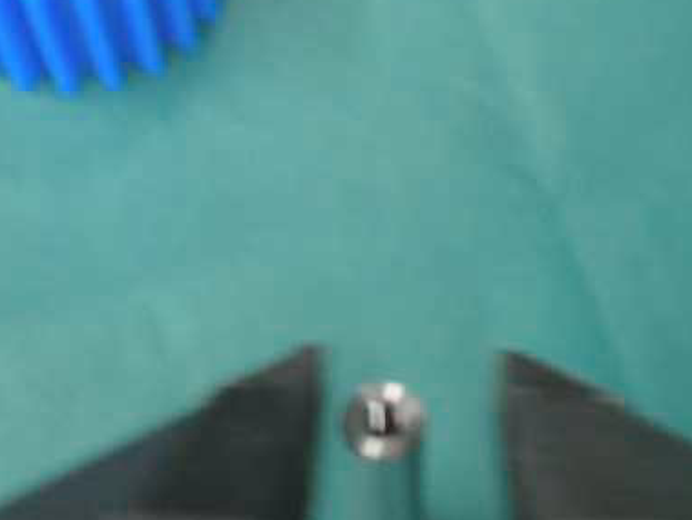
Q: In the actual world, pixel column 548, row 2 is how far from pixel column 508, row 190? (Unit: millimeters)
A: 54 millimetres
Q: Would you say pixel column 548, row 2 sits under 530 millimetres away from the camera?
A: Yes
Q: What is the distance between pixel column 444, row 143 and pixel column 178, row 508, measured point to point? (Unit: millimeters)
A: 160 millimetres
